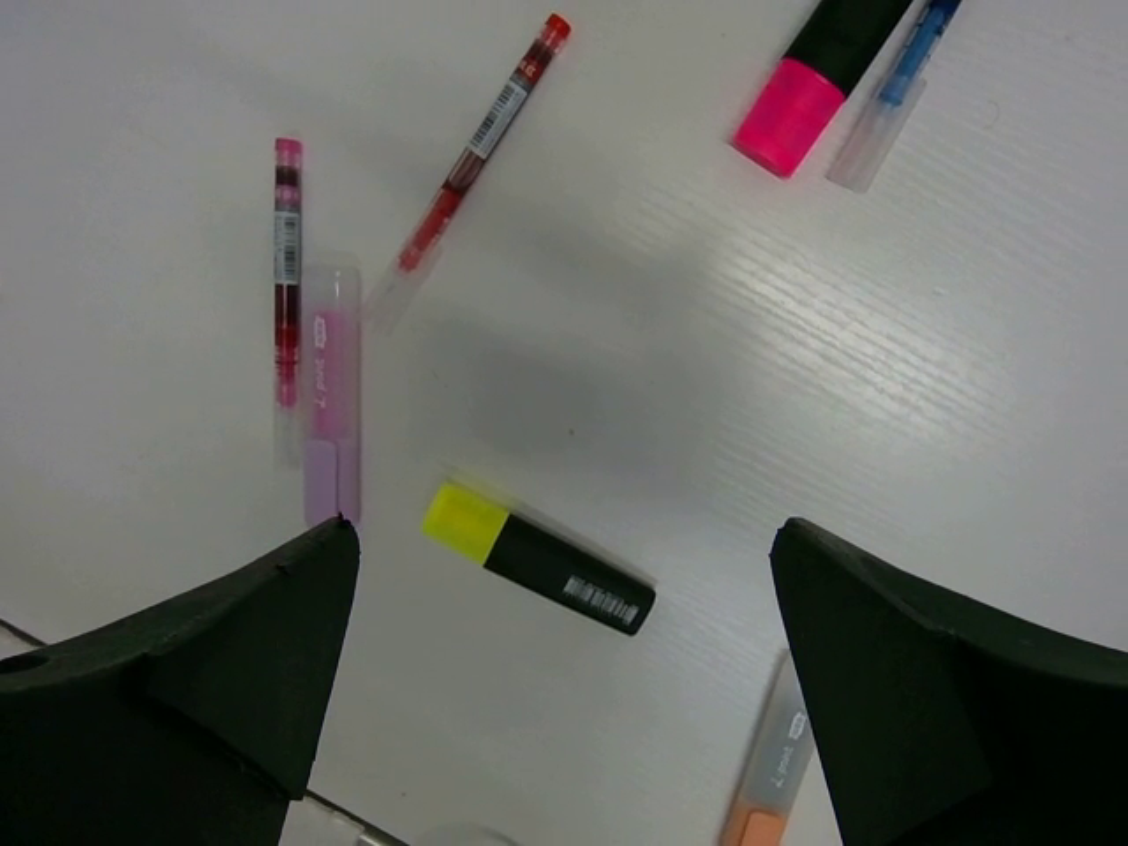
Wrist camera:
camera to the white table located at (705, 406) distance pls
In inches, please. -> 11.3
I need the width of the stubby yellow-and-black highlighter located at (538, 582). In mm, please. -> 26
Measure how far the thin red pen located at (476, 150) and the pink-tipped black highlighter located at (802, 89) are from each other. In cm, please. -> 12.2
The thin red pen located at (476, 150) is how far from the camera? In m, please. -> 0.269
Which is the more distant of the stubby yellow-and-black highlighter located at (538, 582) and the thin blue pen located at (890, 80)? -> stubby yellow-and-black highlighter
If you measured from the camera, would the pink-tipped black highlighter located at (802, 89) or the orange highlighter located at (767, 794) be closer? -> pink-tipped black highlighter
